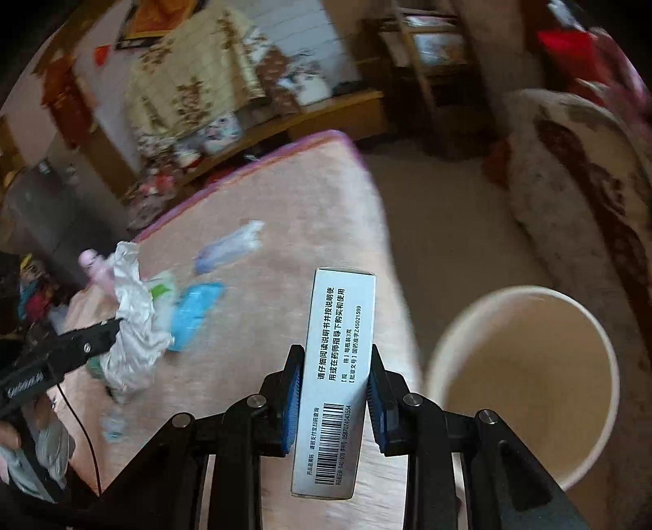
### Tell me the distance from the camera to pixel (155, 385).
26.8 centimeters.

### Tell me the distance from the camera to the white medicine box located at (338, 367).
9.7 centimeters.

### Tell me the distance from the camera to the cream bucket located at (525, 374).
34.2 centimeters.

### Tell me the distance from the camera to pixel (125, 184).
142.2 centimeters.

